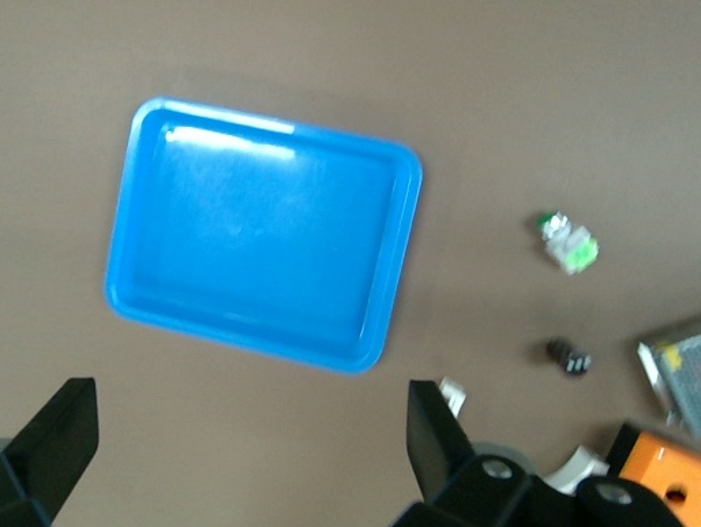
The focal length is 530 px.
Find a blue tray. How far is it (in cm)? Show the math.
Pixel: (263, 228)
Edge pixels: (119, 206), (401, 263)
Apparent span = √((401 - 119)² + (263 - 206)²) = 288 px
Real span ≈ 33.0 cm
Depth = focal length · real span / apparent span = 530 · 33.0 / 288 = 60.7 cm
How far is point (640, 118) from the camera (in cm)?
56.7
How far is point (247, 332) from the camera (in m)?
0.626
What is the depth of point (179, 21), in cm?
62.1
